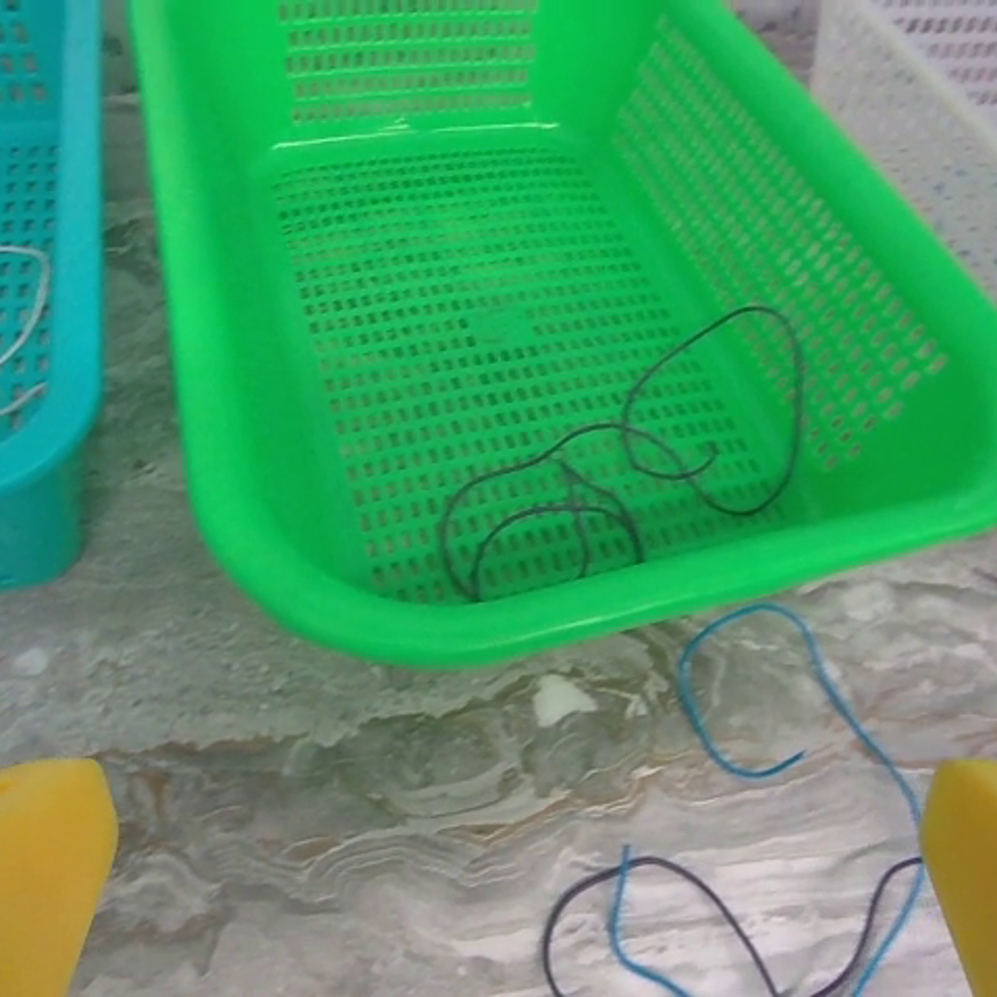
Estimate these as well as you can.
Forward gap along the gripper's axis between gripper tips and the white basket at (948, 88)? 12.6in
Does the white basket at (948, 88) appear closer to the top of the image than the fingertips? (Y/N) Y
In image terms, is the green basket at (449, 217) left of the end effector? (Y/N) Y
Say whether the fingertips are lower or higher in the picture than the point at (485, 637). Lower
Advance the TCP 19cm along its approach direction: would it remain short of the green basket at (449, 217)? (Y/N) Y
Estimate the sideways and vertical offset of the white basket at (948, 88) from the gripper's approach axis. Right by 7.3in, then up by 3.2in
